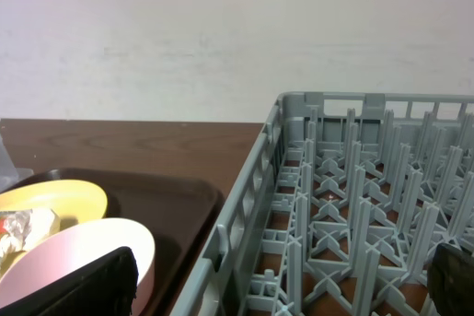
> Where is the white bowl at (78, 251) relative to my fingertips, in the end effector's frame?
Left by 19.5 cm, down by 12.8 cm, forward by 15.3 cm.
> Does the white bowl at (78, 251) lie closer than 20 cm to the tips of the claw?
No.
